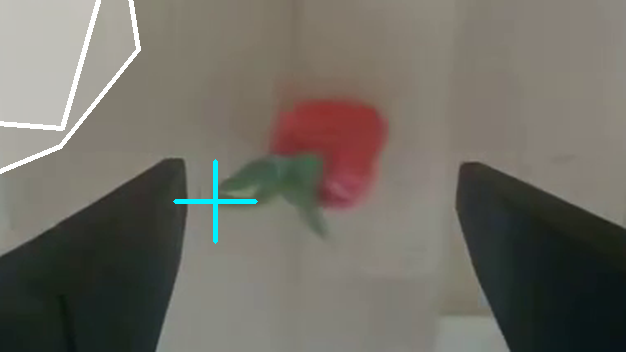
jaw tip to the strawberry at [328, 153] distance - 2.1 inches
